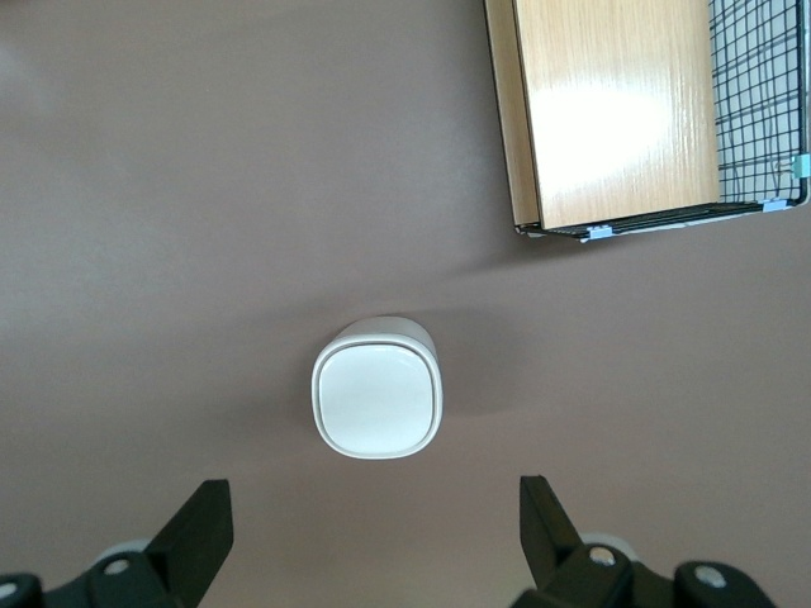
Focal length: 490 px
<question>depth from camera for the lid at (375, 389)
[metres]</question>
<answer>0.493 metres.</answer>
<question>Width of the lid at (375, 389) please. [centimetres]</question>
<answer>13.0 centimetres.</answer>
